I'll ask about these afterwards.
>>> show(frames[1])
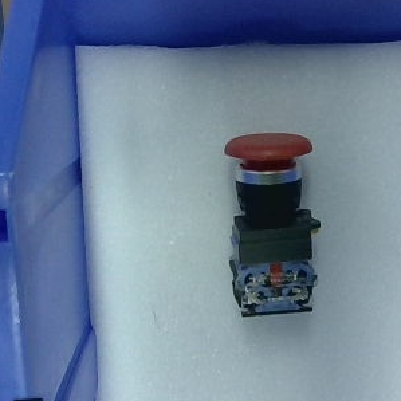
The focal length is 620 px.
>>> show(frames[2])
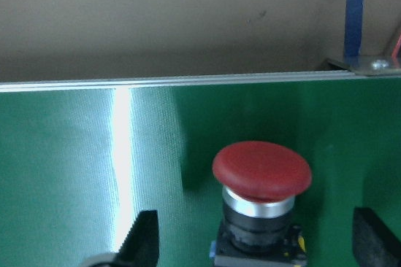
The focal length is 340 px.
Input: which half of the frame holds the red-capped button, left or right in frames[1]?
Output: right
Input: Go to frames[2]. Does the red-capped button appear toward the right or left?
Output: right
